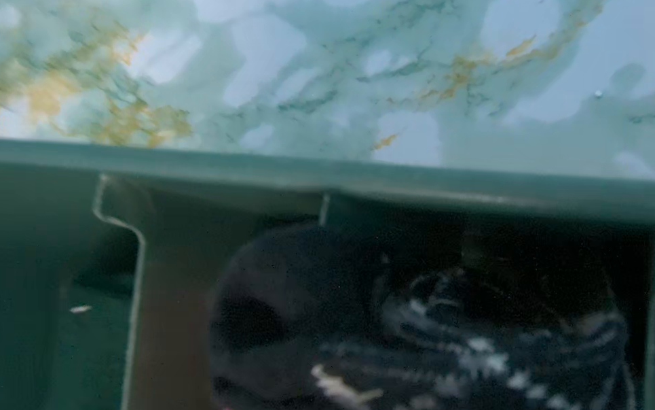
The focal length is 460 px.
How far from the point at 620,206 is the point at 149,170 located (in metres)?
0.09

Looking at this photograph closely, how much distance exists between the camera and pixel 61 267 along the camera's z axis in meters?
0.17

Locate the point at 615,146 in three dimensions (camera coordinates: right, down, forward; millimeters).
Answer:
(90, -18, 126)

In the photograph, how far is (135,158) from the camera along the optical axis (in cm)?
11.2

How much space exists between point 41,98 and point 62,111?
0.058 feet

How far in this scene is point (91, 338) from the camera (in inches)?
6.27

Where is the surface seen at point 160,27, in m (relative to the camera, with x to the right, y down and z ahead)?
(-0.070, -0.076, 0.251)

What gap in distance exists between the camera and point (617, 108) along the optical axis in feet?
0.41

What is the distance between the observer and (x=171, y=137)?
239mm

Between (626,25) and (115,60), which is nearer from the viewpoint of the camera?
(626,25)

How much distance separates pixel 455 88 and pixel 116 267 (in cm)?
12.3

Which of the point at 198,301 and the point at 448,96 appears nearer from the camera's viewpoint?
the point at 198,301

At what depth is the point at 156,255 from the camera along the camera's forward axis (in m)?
0.13

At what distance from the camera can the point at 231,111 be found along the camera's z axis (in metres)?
0.22

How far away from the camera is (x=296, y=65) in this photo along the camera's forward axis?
0.668 ft

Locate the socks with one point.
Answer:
(431,398)

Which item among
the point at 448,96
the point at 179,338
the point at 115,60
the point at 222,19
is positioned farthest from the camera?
the point at 115,60

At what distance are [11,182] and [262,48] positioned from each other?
10.1 cm
